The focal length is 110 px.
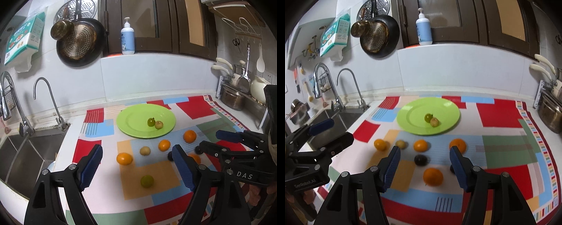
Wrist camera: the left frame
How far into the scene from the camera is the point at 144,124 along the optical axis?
1.263ft

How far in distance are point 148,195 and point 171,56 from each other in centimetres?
53.8

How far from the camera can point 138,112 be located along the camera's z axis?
44.8 cm

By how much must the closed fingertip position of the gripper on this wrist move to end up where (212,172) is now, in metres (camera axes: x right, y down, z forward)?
(0.059, 0.008, -0.071)

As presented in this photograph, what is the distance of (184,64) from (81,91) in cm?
52.8

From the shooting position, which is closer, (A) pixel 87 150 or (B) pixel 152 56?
(A) pixel 87 150

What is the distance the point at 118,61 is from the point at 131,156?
37.2 centimetres

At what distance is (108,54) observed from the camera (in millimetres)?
430

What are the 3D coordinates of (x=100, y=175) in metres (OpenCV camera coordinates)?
(-0.090, 0.142, 0.220)

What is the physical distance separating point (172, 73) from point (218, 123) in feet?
1.055

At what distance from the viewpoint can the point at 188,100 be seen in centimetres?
52.8

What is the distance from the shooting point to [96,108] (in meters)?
0.479

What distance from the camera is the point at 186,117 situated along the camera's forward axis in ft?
1.345

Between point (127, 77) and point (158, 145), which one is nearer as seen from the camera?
point (158, 145)

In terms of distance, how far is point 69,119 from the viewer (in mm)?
451

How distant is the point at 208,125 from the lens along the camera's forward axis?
35.6 cm

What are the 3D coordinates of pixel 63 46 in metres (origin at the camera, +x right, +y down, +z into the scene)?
(-0.293, -0.282, 0.275)

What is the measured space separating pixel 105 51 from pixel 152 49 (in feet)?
0.756

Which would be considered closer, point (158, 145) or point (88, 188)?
point (88, 188)

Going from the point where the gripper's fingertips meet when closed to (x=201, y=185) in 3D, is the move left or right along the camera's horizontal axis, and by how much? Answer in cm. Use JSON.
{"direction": "right", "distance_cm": 4.3}

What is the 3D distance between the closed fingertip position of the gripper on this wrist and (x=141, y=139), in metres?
0.198

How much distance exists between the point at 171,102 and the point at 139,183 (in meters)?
0.422

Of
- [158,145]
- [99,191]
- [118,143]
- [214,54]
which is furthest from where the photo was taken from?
[214,54]

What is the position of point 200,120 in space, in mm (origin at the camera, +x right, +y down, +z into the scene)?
(266, 12, 389)

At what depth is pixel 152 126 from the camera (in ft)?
1.211

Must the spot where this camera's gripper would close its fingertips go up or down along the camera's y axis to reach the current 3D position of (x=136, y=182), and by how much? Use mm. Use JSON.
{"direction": "down", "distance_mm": 111}

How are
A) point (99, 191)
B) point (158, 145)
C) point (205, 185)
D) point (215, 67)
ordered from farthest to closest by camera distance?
point (215, 67)
point (158, 145)
point (99, 191)
point (205, 185)
